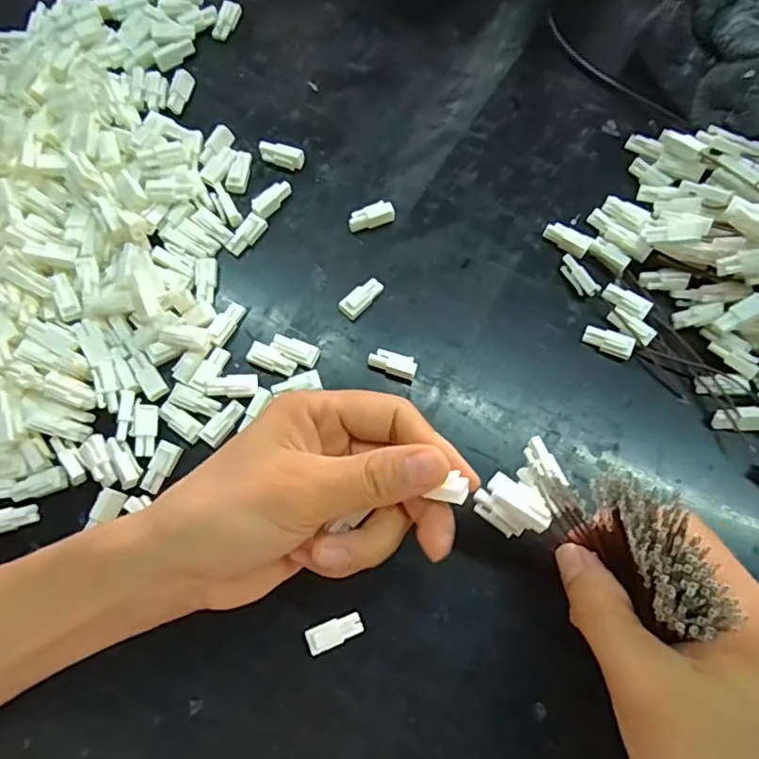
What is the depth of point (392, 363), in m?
0.29
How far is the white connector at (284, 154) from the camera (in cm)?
33.8
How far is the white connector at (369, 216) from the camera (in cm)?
32.5
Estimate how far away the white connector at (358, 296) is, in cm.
31.2
